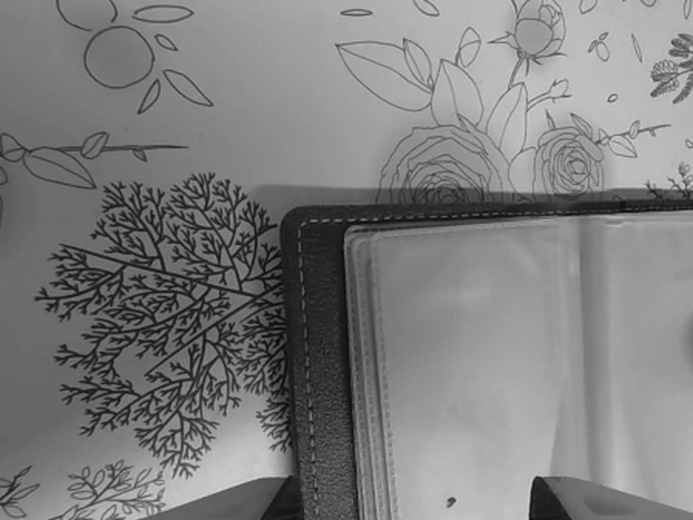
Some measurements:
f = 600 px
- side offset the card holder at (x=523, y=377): Right 3 centimeters.
